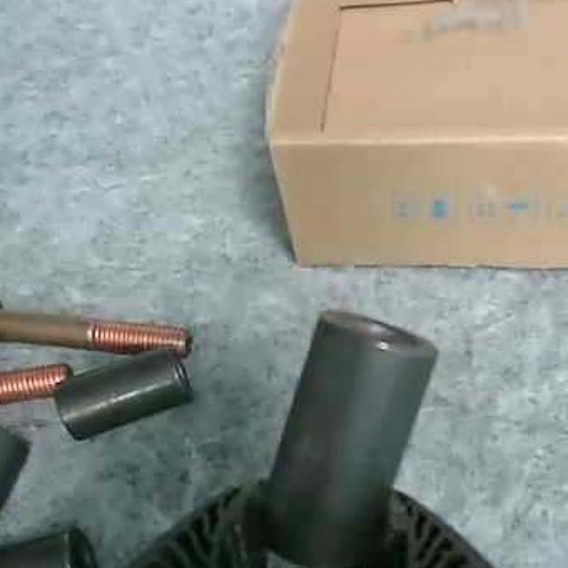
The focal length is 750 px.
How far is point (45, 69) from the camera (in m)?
0.33
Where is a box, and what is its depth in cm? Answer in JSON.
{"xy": [558, 206], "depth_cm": 21.5}
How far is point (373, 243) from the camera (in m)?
0.23
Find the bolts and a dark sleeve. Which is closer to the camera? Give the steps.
Bolts: at (76, 329), depth ≈ 22.7 cm
Dark sleeve: at (349, 433), depth ≈ 11.1 cm
Comparison: 11.1 < 22.7
Closer to the camera: dark sleeve
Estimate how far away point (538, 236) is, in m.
0.23
